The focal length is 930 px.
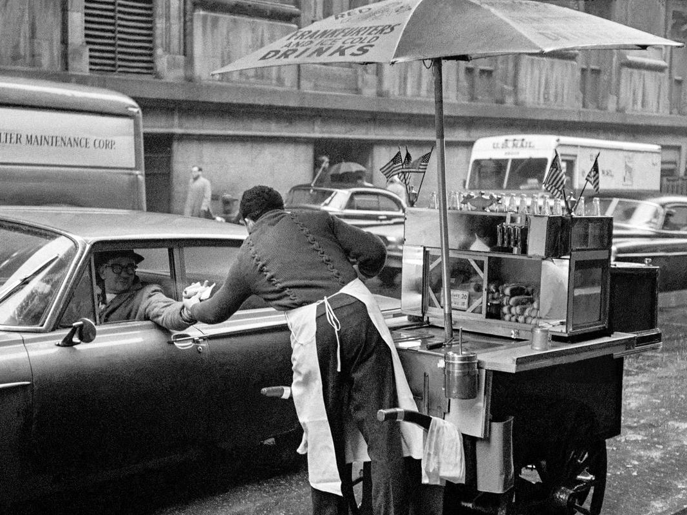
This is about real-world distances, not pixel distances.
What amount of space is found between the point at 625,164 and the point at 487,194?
1605 cm

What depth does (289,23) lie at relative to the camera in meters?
20.7

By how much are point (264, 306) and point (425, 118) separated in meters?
18.7

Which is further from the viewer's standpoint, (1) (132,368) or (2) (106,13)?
(2) (106,13)

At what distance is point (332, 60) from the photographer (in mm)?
3896

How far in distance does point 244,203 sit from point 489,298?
1318 millimetres

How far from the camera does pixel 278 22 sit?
2045 centimetres

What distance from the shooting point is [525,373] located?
156 inches

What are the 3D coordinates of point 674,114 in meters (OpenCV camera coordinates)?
(11.25, -4.85, 31.57)

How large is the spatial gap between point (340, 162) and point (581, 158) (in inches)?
240

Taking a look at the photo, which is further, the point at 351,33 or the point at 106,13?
the point at 106,13

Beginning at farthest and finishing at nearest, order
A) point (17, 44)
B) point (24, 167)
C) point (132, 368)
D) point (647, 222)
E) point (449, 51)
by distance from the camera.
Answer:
point (17, 44) → point (647, 222) → point (24, 167) → point (132, 368) → point (449, 51)

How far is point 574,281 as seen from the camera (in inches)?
166

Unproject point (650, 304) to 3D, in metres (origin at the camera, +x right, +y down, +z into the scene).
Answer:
(1.59, 0.25, 4.81)

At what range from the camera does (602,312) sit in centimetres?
443

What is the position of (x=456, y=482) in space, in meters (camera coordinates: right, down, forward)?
(0.47, 0.93, 3.82)

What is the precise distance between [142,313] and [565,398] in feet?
7.06

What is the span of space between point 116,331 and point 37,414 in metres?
0.63

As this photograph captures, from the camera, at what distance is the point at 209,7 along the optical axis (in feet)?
63.1

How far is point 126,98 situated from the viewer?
40.3 feet

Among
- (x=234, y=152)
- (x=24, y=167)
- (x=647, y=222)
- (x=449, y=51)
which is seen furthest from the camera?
(x=234, y=152)

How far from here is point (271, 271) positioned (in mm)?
3905

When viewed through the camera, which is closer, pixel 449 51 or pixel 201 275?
pixel 449 51
